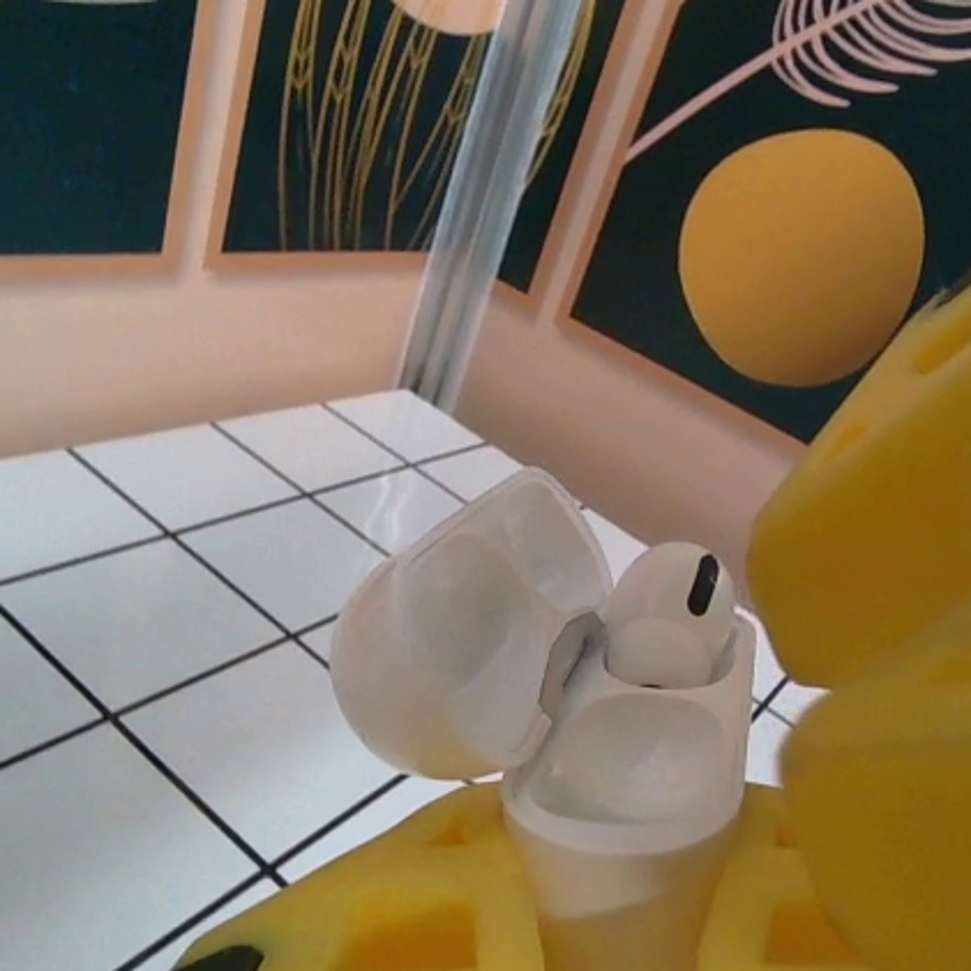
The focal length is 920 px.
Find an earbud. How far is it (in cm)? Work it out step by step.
Pixel: (670, 610)
Edges: (605, 615), (732, 615)
Size in pixels = 732 - 605 = 127 px
Actual size ~ 1.5 cm
Distance = focal length * actual size / size in pixels = 920 * 1.5 / 127 = 10.9 cm
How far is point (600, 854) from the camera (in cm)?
7.2
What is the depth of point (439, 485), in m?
0.66
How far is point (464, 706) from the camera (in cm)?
7.8
